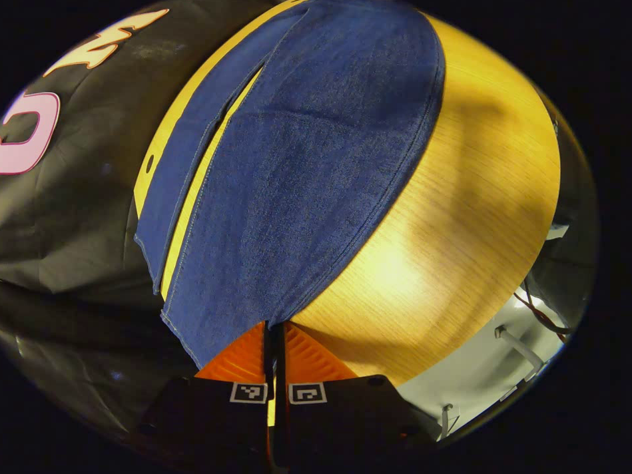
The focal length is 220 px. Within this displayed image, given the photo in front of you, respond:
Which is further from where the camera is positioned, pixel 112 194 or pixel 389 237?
pixel 112 194

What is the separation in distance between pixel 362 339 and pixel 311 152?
133mm

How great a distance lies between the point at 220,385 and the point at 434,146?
6.13 inches

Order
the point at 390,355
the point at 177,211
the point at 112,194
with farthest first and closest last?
the point at 112,194
the point at 177,211
the point at 390,355

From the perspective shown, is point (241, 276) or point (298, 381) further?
point (241, 276)

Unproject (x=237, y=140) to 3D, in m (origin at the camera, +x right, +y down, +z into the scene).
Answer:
(-0.069, -0.103, 0.170)

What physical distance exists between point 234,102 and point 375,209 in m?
0.237

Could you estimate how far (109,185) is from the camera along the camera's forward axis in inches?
17.42

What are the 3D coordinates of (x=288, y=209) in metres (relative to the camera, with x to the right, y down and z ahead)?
(-0.018, -0.020, 0.136)

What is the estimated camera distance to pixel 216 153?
18.7 centimetres

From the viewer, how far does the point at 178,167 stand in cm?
26.2

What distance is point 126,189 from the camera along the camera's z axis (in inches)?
19.99

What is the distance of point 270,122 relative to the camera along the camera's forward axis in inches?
5.82

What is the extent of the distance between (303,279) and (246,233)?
2.47 inches

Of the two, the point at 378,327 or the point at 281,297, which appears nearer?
the point at 378,327

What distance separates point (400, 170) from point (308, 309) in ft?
0.346

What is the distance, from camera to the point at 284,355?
0.091 meters

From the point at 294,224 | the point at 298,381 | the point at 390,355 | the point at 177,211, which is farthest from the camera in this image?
the point at 177,211

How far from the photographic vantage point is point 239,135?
0.554 ft

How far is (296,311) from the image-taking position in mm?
130

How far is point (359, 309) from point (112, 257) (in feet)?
2.921

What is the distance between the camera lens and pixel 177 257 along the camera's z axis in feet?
0.795

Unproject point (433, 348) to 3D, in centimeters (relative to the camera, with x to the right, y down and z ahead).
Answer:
(6.5, 6.3, 8.4)
